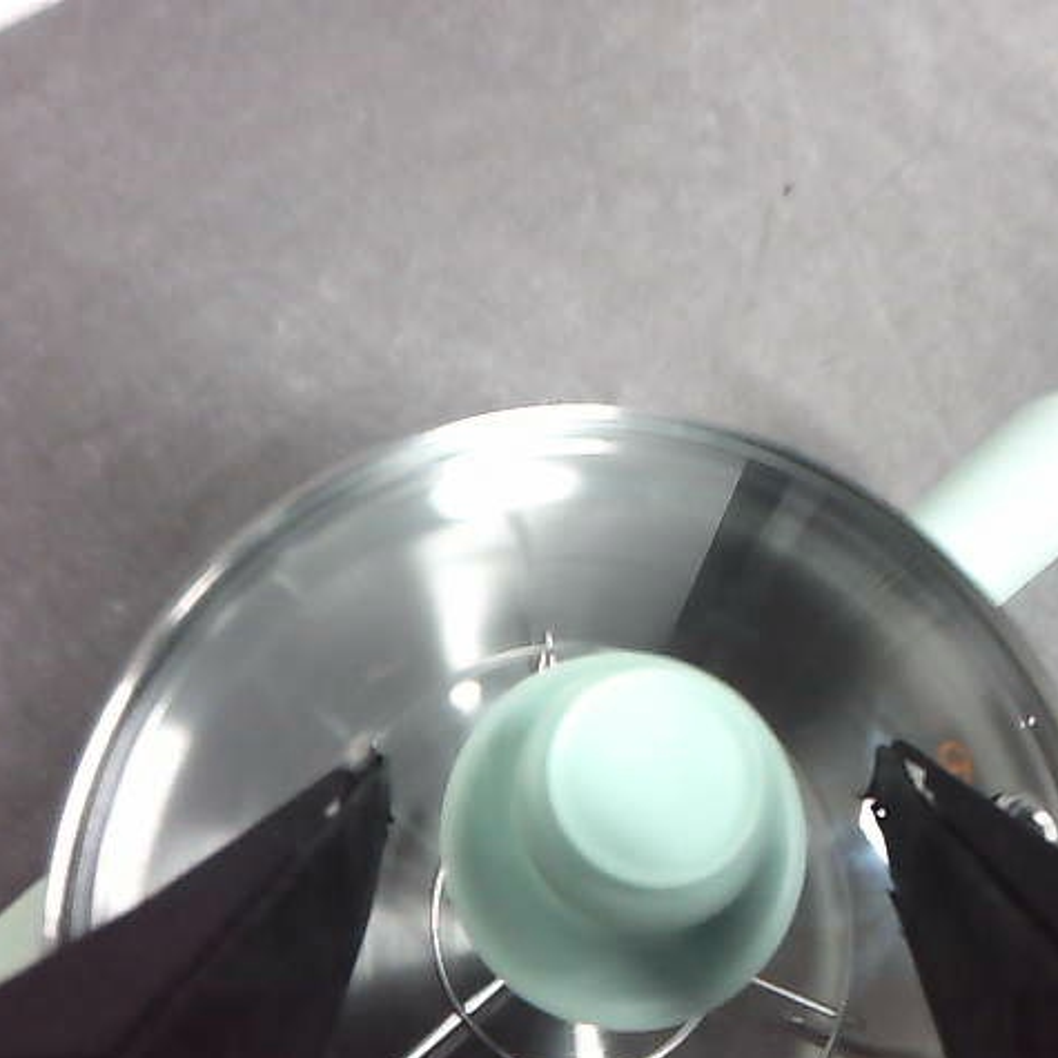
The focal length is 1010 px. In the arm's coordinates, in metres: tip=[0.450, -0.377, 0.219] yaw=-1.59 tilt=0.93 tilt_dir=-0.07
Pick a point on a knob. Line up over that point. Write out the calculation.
Knob: at (629, 836)
Going straight down, the gripper lands at: (642, 778)
Offset right in the image: about -0.002 m
Offset up in the image: about -0.008 m
Image right, in the arm's axes = (cos(yaw), sin(yaw)) = (cos(-1.59), sin(-1.59)) = (-0.019, -1.000)
Image up, in the arm's axes = (-sin(yaw), cos(yaw)) = (1.000, -0.019)
Move = offset right * image right + offset up * image up = -0.002 * (-0.019, -1.000) + (-0.008) * (1.000, -0.019) = (-0.008, 0.002) m
Goal = tip + move = (0.450, -0.377) + (-0.008, 0.002) = (0.442, -0.375) m
Length of the move = sqrt((-0.008)^2 + 0.002^2) = 0.008 m
Already lined up (within 0.02 m)? 0.008 < 0.02, so yes
